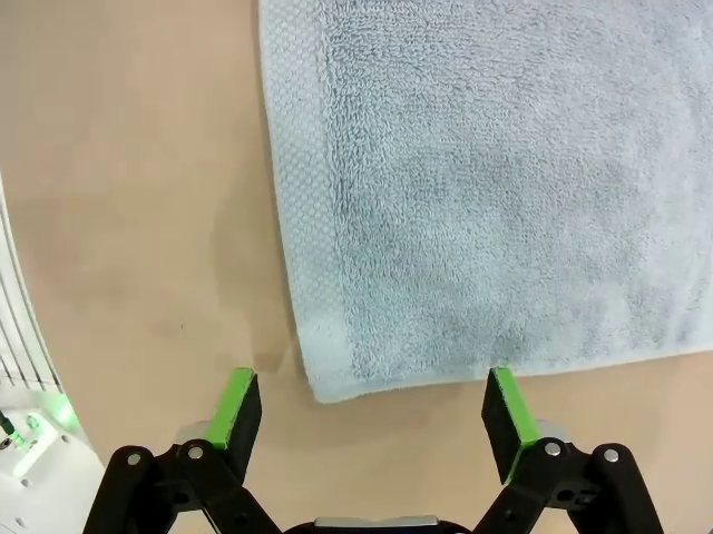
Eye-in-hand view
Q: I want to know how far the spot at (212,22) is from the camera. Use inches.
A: 4.3 in
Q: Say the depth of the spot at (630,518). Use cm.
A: 6.4 cm
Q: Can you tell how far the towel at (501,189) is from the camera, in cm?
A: 13.0 cm
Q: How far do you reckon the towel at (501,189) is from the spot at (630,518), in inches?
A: 4.3 in
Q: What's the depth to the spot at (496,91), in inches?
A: 4.6 in
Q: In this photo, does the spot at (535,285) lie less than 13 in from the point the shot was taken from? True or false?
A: true
